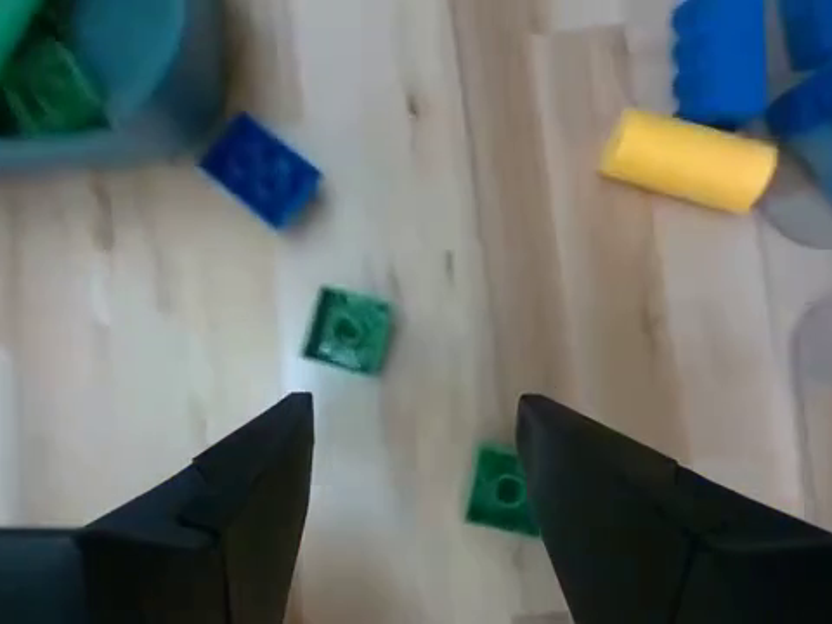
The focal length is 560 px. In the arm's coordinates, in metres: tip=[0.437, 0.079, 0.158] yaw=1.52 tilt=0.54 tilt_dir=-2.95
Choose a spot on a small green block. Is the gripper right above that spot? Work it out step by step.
Small green block: at (351, 323)
Spot straight below the gripper: (436, 416)
Gap right in the image ≈ -0.034 m
Gap up in the image ≈ 0.039 m
Image right, in the arm's axes = (cos(yaw), sin(yaw)) = (cos(1.52), sin(1.52)) = (0.051, 0.999)
Image up, in the arm's axes = (-sin(yaw), cos(yaw)) = (-0.999, 0.051)
Move = gap right * image right + gap up * image up = -0.034 * (0.051, 0.999) + 0.039 * (-0.999, 0.051) = (-0.041, -0.032) m
Target = tip + move = (0.437, 0.079) + (-0.041, -0.032) = (0.396, 0.047) m
Distance to move = sqrt((-0.041)^2 + (-0.032)^2) = 0.052 m
Lined up (within 0.02 m)? 0.052 >= 0.02, so no
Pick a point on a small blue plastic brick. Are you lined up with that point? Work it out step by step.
Small blue plastic brick: at (253, 165)
Spot straight below the gripper: (436, 416)
Gap right in the image ≈ -0.075 m
Gap up in the image ≈ 0.107 m
Image right, in the arm's axes = (cos(yaw), sin(yaw)) = (cos(1.52), sin(1.52)) = (0.051, 0.999)
Image up, in the arm's axes = (-sin(yaw), cos(yaw)) = (-0.999, 0.051)
Move = gap right * image right + gap up * image up = -0.075 * (0.051, 0.999) + 0.107 * (-0.999, 0.051) = (-0.111, -0.069) m
Target = tip + move = (0.437, 0.079) + (-0.111, -0.069) = (0.326, 0.010) m
Distance to move = sqrt((-0.111)^2 + (-0.069)^2) = 0.131 m
Lined up (within 0.02 m)? 0.131 >= 0.02, so no
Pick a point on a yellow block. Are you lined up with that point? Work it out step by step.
Yellow block: at (690, 162)
Spot straight below the gripper: (436, 416)
Gap right in the image ≈ 0.107 m
Gap up in the image ≈ 0.102 m
Image right, in the arm's axes = (cos(yaw), sin(yaw)) = (cos(1.52), sin(1.52)) = (0.051, 0.999)
Image up, in the arm's axes = (-sin(yaw), cos(yaw)) = (-0.999, 0.051)
Move = gap right * image right + gap up * image up = 0.107 * (0.051, 0.999) + 0.102 * (-0.999, 0.051) = (-0.096, 0.112) m
Target = tip + move = (0.437, 0.079) + (-0.096, 0.112) = (0.341, 0.191) m
Distance to move = sqrt((-0.096)^2 + 0.112^2) = 0.148 m
Lined up (within 0.02 m)? 0.148 >= 0.02, so no
